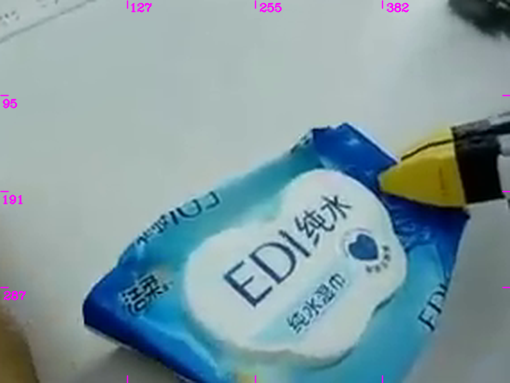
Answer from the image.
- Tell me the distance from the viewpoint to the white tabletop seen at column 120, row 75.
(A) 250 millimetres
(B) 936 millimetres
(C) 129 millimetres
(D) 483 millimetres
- A
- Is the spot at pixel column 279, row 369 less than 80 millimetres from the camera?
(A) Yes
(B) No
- B
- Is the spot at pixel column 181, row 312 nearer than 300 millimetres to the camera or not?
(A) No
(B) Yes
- B
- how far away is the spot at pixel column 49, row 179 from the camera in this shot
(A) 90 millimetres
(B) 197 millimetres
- B
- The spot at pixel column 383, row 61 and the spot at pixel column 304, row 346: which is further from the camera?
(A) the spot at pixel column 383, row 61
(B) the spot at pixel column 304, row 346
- A
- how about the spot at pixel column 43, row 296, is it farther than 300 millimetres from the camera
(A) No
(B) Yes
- A
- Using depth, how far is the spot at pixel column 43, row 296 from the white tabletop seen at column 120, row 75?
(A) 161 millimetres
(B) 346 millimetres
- A
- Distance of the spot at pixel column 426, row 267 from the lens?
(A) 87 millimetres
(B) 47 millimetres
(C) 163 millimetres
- C
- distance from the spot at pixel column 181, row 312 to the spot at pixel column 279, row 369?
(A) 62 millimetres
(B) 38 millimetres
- B
